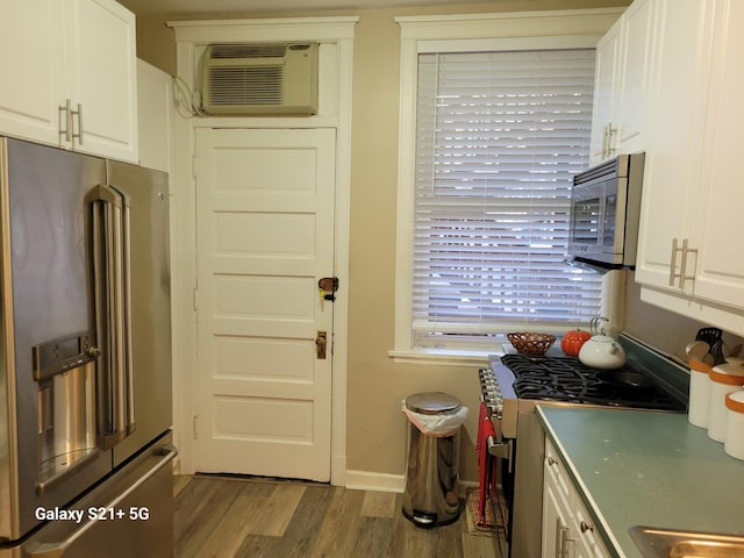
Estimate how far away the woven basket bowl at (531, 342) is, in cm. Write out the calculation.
Opposite edges: (506, 337), (555, 341)
Physical span ≈ 23.9 cm
Apparent span = sqrt((555 - 506)^2 + (341 - 337)^2) = 49 px
Focal length ≈ 530 px
Distance = focal length * physical span / apparent span = 530 * 23.9 / 49 = 258.5 cm
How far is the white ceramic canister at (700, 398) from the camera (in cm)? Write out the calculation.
Opposite edges: (700, 361), (698, 427)
Physical span ≈ 21.1 cm
Apparent span = sqrt((700 - 698)^2 + (427 - 361)^2) = 66 px
Distance = focal length * physical span / apparent span = 530 * 21.1 / 66 = 169.4 cm
